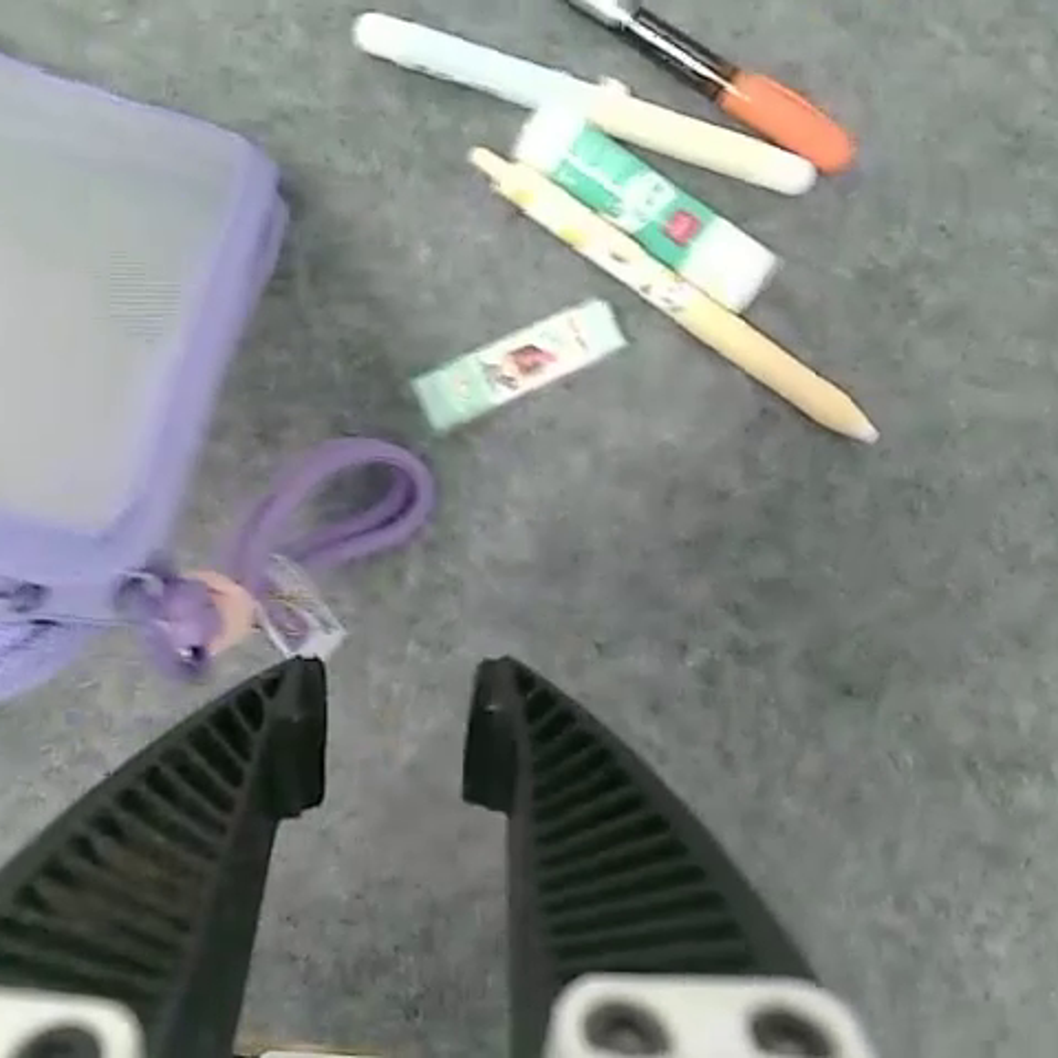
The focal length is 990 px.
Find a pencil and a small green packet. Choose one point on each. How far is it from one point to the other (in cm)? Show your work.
Pencil: pixel (679, 298), depth ≈ 28.7 cm
Small green packet: pixel (521, 364), depth ≈ 28.7 cm
Difference in the image plane ≈ 4.9 cm
Depth difference = 28.7 - 28.7 = 0.0 cm
Total distance = √(difference in the image plane² + depth difference²) = √(4.9² + 0.0²) = 4.9 cm
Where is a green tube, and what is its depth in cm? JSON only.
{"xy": [638, 203], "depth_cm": 28.5}
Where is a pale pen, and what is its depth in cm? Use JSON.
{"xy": [576, 93], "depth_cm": 29.1}
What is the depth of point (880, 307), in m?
0.29
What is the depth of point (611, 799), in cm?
10.1
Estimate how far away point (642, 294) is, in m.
0.29
